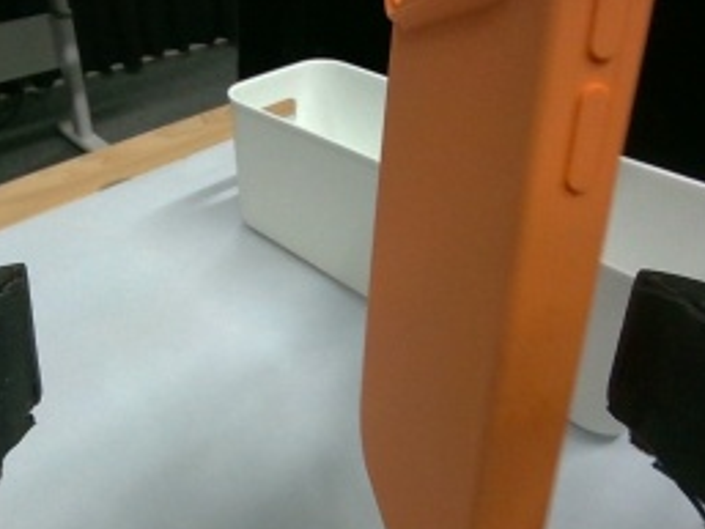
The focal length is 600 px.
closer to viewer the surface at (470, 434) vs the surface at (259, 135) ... the surface at (470, 434)
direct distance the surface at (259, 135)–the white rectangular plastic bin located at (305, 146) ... 0.037 meters
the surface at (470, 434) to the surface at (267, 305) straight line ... 0.267 meters
